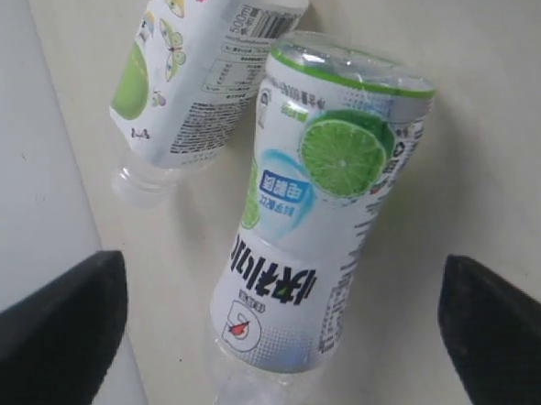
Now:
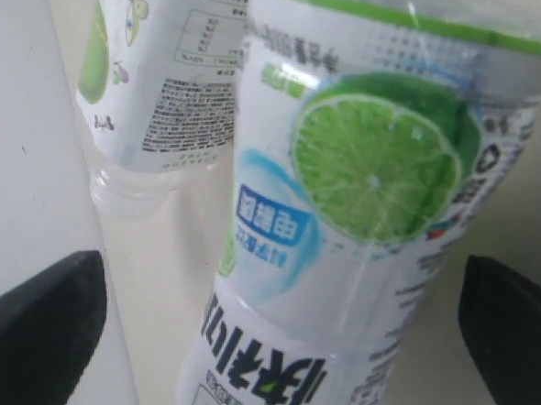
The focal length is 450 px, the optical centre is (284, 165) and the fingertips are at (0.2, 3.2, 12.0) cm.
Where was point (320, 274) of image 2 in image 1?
[314, 217]
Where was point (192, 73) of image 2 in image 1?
[211, 98]
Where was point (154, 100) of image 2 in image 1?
[183, 117]
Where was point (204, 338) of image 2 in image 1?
[235, 271]
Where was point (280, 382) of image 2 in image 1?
[289, 287]
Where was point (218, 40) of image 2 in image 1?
[230, 76]
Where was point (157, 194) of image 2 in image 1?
[167, 186]
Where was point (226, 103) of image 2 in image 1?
[229, 116]
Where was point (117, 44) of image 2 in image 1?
[157, 79]
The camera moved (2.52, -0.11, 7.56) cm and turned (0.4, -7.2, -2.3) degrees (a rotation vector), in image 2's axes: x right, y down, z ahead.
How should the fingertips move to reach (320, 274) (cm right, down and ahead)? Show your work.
Same point in image 1: (314, 217)
Lens distortion: small
Corrected for the turn = (314, 217) rotated by (-0.4, 7.2, 2.3) degrees = (369, 223)
Disparity in y = 223 − 274 = -51 px
Pixels from centre = 223 − 165 = 58 px
Depth = (focal length × move down − pixels from centre × move ahead) / disparity = (450 × (-0.11) − 58 × 7.56) / (-51) = (-49.5 − 438.48) / (-51) = -487.98 / (-51) = 9.6 cm
Right of the camera = (x − centre x) × depth / focal length = (320 − 284) × 9.6 / 450 = 0.8 cm
Down from the camera = (y − centre y) × depth / focal length = (274 − 165) × 9.6 / 450 = 2.3 cm
Offset = (right, down, depth) − fingertips = (0.8, 2.3, 9.6) − (0.2, 3.2, 12.0) = (0.6, -0.9, -2.4) cm
Is that point where the fingertips would close? maybe
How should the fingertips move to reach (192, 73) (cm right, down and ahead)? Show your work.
Same point in image 1: (211, 98)
Lens distortion: small
Corrected for the turn = (211, 98) rotated by (-0.4, 7.2, 2.3) degrees = (271, 100)
Disparity in x = 271 − 192 = 79 px
Pixels from centre = 271 − 284 = -13 px
Depth = (focal length × move right − pixels from centre × move ahead) / disparity = (450 × 2.52 − (-13) × 7.56) / 79 = (1134 − (-98.28)) / 79 = 1232.28 / 79 = 15.6 cm
Right of the camera = (x − centre x) × depth / focal length = (192 − 284) × 15.6 / 450 = -3.2 cm
Down from the camera = (y − centre y) × depth / focal length = (73 − 165) × 15.6 / 450 = -3.2 cm
Offset = (right, down, depth) − fingertips = (-3.2, -3.2, 15.6) − (0.2, 3.2, 12.0) = (-3.4, -6.4, 3.6) cm
Is that point where the fingertips would close? no
